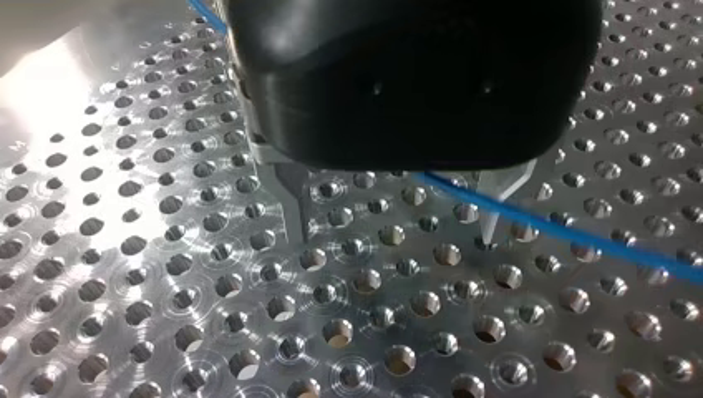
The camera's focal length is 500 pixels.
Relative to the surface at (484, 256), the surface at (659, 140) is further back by 29 mm.
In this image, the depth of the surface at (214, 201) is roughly 188 mm.
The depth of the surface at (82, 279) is 170 mm.
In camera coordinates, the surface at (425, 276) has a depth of 163 mm.
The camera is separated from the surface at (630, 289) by 156 mm.
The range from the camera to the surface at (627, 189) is 181 mm.
